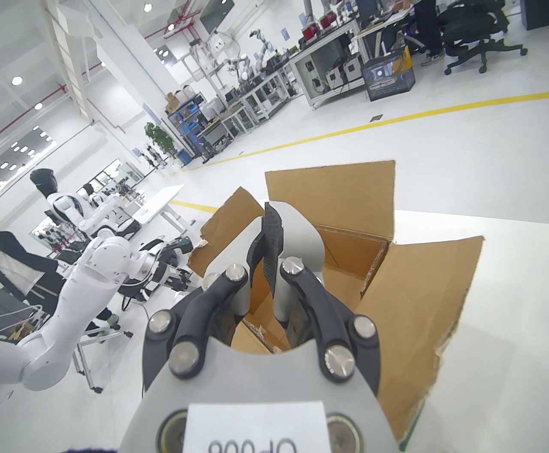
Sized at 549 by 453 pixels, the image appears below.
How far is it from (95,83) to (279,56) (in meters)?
5.42

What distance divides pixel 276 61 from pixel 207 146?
2706mm

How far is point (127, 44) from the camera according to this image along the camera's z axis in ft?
15.90

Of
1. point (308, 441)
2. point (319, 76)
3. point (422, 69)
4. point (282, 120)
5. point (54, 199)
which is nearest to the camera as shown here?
point (308, 441)

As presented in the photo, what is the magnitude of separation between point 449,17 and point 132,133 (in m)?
7.65

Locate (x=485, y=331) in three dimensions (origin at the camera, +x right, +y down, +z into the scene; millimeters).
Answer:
(334, 174, 281)

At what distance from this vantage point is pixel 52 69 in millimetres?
5354

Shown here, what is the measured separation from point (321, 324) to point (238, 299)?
35 millimetres

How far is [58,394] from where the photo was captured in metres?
1.76

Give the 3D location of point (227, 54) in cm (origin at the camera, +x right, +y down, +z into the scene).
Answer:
(-108.9, -443.8, 541.5)

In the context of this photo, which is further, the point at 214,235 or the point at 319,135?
the point at 319,135

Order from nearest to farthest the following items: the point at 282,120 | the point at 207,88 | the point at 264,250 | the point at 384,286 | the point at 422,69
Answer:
the point at 264,250, the point at 384,286, the point at 422,69, the point at 282,120, the point at 207,88

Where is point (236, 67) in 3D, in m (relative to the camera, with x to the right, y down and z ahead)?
(-0.753, -3.549, 4.720)

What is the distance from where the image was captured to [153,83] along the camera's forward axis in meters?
5.38

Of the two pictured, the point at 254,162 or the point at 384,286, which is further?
the point at 254,162

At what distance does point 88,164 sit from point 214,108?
422.5 centimetres

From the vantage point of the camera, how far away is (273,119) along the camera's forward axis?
4584 millimetres

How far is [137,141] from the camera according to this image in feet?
21.13

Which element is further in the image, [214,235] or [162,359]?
[214,235]

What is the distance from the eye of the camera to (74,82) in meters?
5.51

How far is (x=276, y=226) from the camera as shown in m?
0.11

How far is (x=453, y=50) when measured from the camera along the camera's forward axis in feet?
6.01

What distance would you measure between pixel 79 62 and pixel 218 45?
161.43 inches
